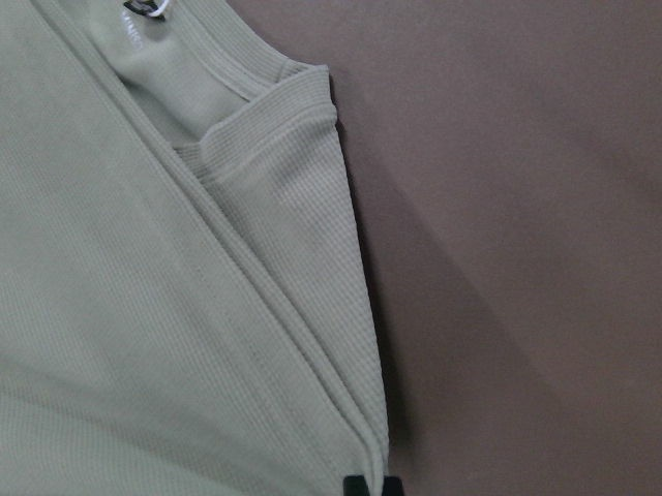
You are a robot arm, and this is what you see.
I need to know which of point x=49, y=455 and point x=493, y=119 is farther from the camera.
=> point x=49, y=455
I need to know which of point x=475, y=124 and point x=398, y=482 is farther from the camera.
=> point x=475, y=124
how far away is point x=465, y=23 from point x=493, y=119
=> 40 millimeters
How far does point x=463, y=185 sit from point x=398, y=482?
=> 109 millimeters
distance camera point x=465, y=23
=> 189 millimeters
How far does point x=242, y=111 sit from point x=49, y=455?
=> 188 millimeters
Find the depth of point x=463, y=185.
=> 187 millimeters
